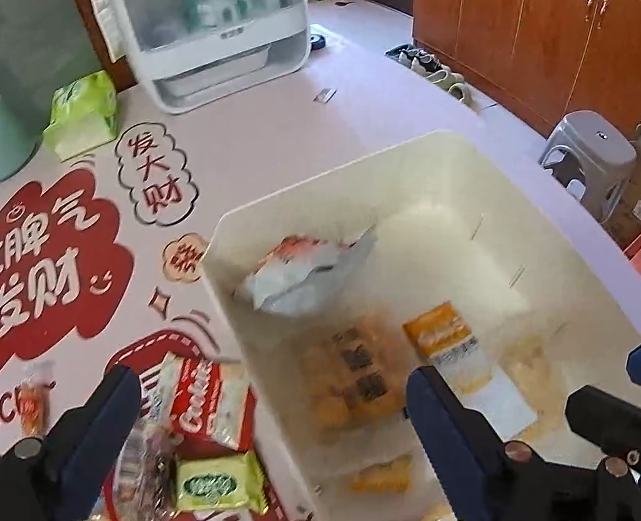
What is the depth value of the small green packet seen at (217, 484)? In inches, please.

8.8 inches or so.

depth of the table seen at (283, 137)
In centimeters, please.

Looks like 44.7 centimeters.

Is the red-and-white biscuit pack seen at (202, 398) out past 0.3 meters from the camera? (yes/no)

No

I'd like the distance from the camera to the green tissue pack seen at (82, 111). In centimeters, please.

Somewhere near 41.8 centimeters.

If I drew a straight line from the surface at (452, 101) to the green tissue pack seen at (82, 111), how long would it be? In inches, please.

About 19.9 inches.

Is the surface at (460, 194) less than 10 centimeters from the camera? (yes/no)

No

